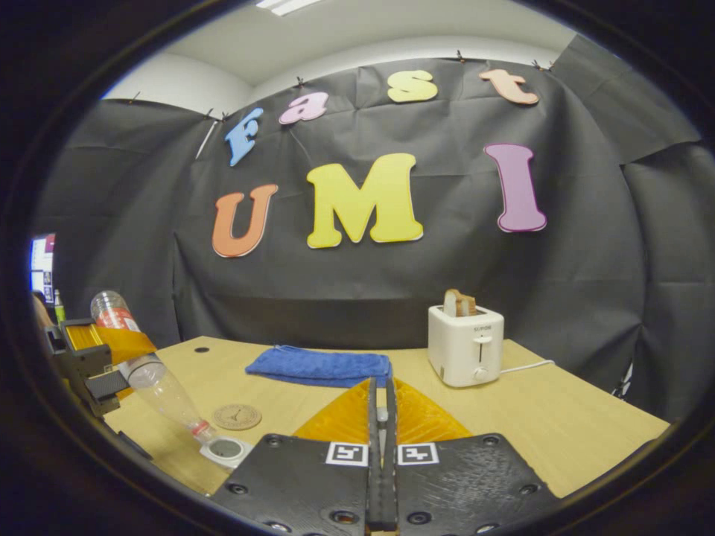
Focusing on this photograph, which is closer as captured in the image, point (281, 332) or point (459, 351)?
point (459, 351)

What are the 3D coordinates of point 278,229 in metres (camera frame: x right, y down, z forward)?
(-0.274, -0.149, 0.782)

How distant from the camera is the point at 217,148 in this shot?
100.3 centimetres

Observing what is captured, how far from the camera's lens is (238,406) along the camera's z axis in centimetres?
34.1

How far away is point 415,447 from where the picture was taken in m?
0.060

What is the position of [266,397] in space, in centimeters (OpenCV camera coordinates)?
(-19.2, 29.1, 39.0)

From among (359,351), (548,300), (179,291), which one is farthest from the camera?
(179,291)

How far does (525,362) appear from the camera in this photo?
41.5 centimetres

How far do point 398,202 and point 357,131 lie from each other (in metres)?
0.382

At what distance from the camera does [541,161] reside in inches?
18.84

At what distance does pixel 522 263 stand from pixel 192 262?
1.209 m

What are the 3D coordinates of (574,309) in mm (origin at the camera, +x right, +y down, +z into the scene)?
(597, 129, 450)

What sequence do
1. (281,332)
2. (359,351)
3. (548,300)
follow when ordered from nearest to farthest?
1. (548,300)
2. (359,351)
3. (281,332)

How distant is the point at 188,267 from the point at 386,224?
886 millimetres

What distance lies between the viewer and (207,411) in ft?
1.000

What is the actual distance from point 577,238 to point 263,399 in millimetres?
887

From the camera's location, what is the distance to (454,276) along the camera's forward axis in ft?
1.960

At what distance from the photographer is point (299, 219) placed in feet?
2.505

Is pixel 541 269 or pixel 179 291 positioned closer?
pixel 541 269

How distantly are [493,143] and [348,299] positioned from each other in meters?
0.700

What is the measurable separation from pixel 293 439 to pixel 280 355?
59.1 centimetres

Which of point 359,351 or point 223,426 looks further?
point 359,351

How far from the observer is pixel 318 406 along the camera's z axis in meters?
0.370
